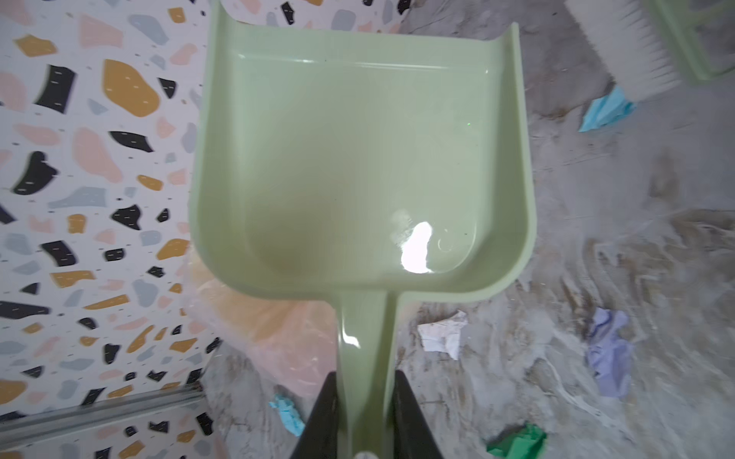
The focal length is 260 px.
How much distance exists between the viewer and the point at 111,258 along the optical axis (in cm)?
43.5

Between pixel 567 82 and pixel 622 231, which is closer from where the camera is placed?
pixel 622 231

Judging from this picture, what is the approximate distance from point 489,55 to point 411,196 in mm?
72

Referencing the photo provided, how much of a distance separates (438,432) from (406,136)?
38.8 centimetres

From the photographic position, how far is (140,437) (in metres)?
0.549

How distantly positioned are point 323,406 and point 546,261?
1.197 ft

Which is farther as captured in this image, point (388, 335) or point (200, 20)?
point (200, 20)

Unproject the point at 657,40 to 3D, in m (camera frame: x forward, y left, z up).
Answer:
(0.189, -0.215, 0.138)

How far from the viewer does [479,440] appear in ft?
1.091

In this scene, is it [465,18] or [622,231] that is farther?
[465,18]

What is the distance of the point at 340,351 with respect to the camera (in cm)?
8.0

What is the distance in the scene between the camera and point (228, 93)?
0.369 feet

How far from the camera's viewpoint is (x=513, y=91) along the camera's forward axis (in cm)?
10.9

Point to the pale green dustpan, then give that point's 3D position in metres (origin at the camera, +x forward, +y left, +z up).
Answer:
(358,159), at (0.117, 0.002, 0.035)

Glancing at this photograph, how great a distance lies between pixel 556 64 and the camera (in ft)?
1.247

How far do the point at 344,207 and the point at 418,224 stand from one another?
0.034m

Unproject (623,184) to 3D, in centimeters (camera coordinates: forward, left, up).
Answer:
(31.1, -31.6, 6.5)

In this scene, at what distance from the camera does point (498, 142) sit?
0.374 feet
